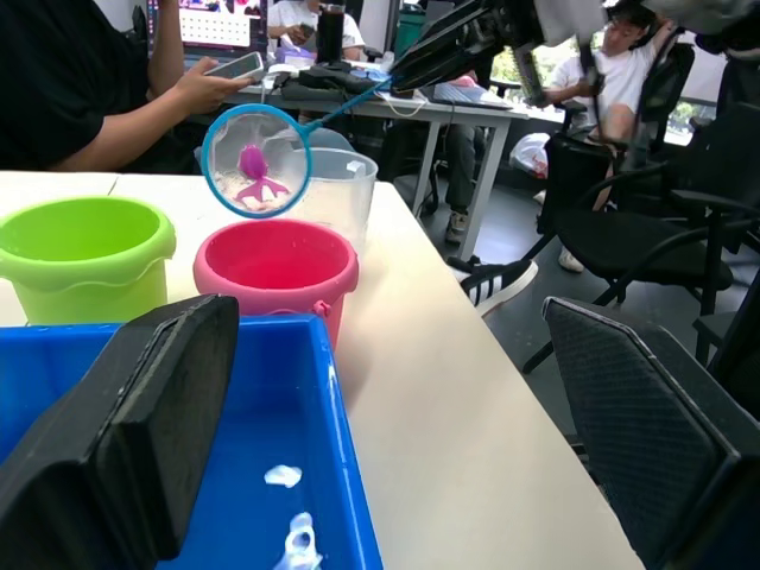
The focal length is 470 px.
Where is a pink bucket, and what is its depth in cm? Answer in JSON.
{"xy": [280, 266], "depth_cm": 34.8}
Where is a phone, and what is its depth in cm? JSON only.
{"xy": [249, 65], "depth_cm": 97.1}
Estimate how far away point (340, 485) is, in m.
0.187
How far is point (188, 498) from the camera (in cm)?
6.9
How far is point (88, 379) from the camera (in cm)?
6.1
